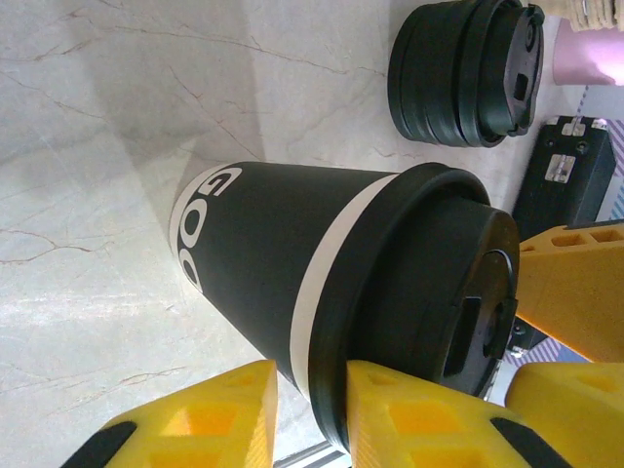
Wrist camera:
The range from the camera to pixel [514, 272] is 12 cm.
Pixel [580, 111] sits deeper in the scene than pixel [300, 83], by 44 cm.
Depth comparison of pixel [253, 392] and pixel [67, 92]: the farther is pixel [67, 92].
